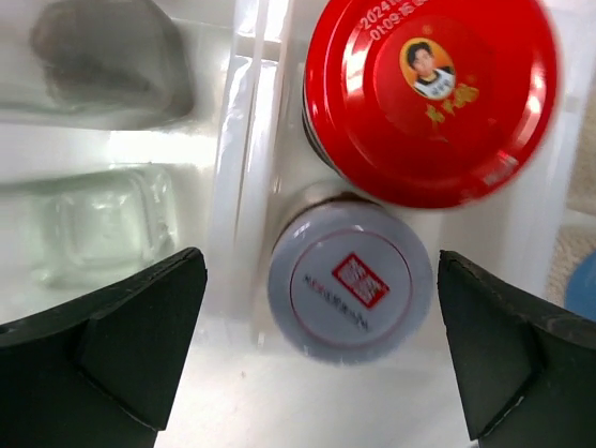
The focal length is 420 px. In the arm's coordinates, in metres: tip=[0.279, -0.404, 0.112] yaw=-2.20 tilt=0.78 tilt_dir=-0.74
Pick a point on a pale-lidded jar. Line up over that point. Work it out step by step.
Pale-lidded jar: at (347, 284)
Spot straight below the gripper: (319, 259)
Gap right in the image ≈ 0.010 m
Gap up in the image ≈ -0.009 m
Image right, in the arm's axes = (cos(yaw), sin(yaw)) = (cos(-2.20), sin(-2.20)) = (-0.589, -0.808)
Image up, in the arm's axes = (-sin(yaw), cos(yaw)) = (0.808, -0.589)
Move = gap right × image right + gap up × image up = 0.010 × (-0.589, -0.808) + (-0.009) × (0.808, -0.589) = (-0.013, -0.003) m
New position = tip + move = (0.279, -0.404) + (-0.013, -0.003) = (0.266, -0.407) m
Length of the move = √((-0.013)² + (-0.003)²) = 0.013 m
Already lined up (within 0.02 m)? 0.013 < 0.02, so yes
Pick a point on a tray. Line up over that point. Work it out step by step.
Tray: at (240, 113)
Spot straight below the gripper: (319, 259)
Gap right in the image ≈ -0.029 m
Gap up in the image ≈ 0.053 m
Image right, in the arm's axes = (cos(yaw), sin(yaw)) = (cos(-2.20), sin(-2.20)) = (-0.589, -0.808)
Image up, in the arm's axes = (-sin(yaw), cos(yaw)) = (0.808, -0.589)
Move = gap right × image right + gap up × image up = -0.029 × (-0.589, -0.808) + 0.053 × (0.808, -0.589) = (0.060, -0.008) m
New position = tip + move = (0.279, -0.404) + (0.060, -0.008) = (0.339, -0.412) m
Length of the move = √(0.060² + (-0.008)²) = 0.061 m
Already lined up (within 0.02 m)? 0.061 ≥ 0.02, so no
